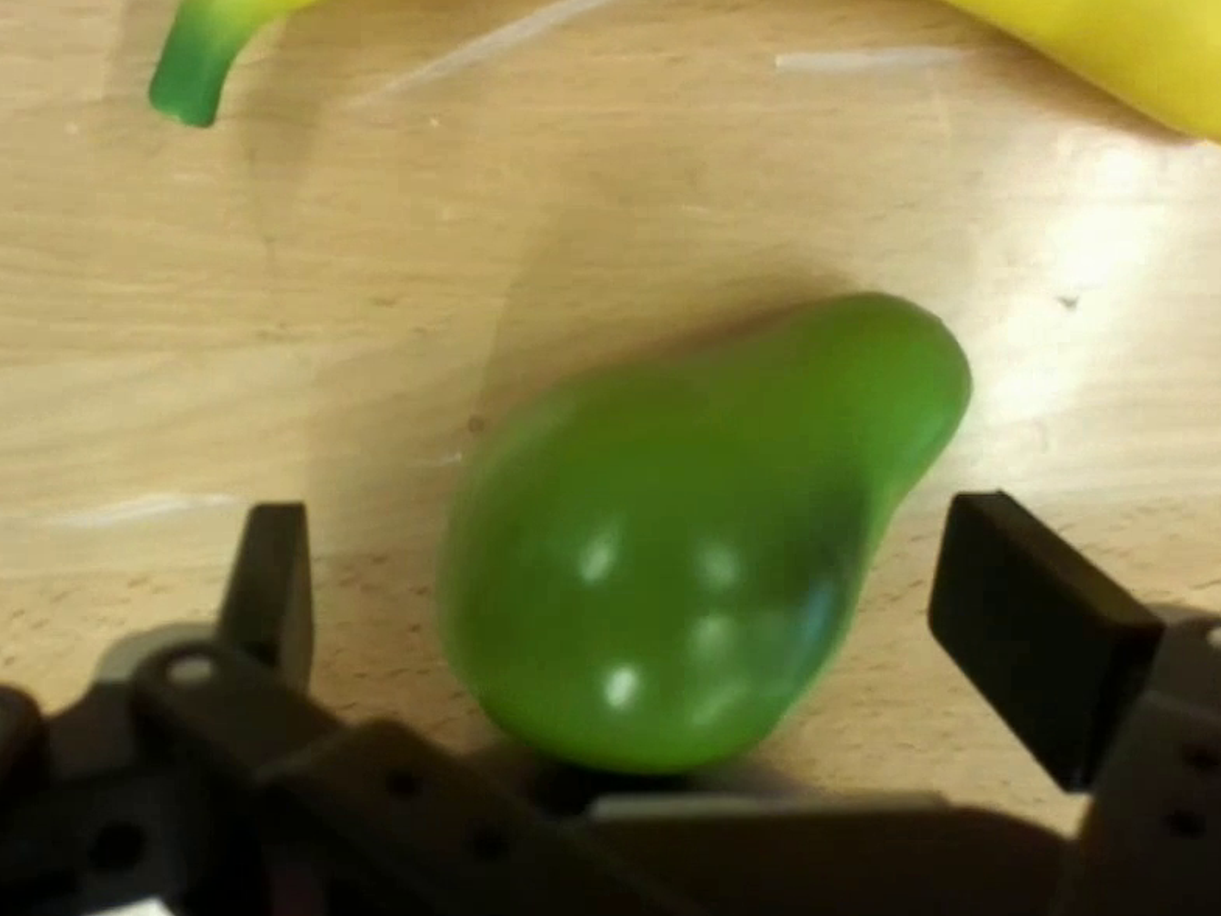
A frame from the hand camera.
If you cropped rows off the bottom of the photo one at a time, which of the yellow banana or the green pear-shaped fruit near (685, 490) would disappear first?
The green pear-shaped fruit.
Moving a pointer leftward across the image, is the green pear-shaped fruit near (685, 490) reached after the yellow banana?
Yes.
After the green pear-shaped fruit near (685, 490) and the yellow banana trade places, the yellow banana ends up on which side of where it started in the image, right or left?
Left.
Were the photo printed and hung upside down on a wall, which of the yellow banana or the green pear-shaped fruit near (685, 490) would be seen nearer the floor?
The yellow banana.
